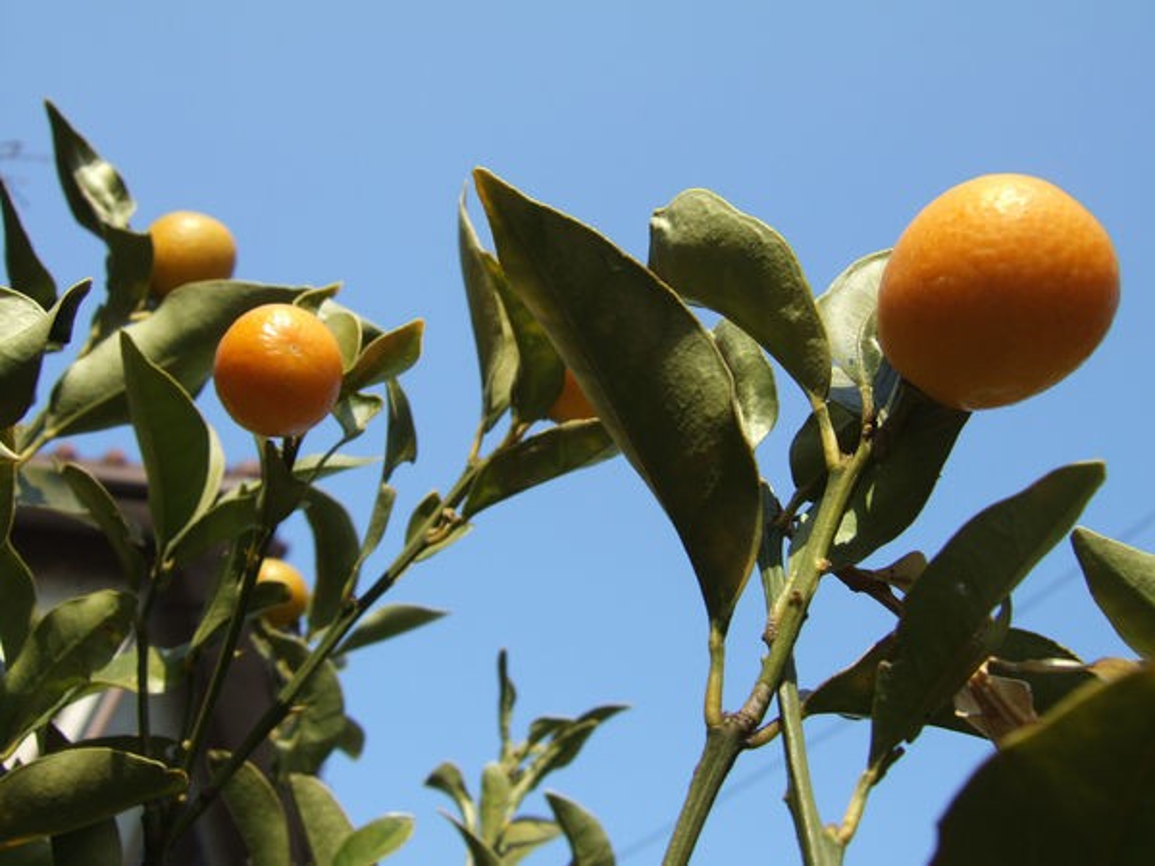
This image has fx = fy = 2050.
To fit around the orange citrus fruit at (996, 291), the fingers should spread 2.8 cm.
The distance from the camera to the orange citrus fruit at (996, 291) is 23.3 cm.
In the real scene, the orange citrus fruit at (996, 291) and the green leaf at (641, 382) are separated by 4.3 cm, point to point.
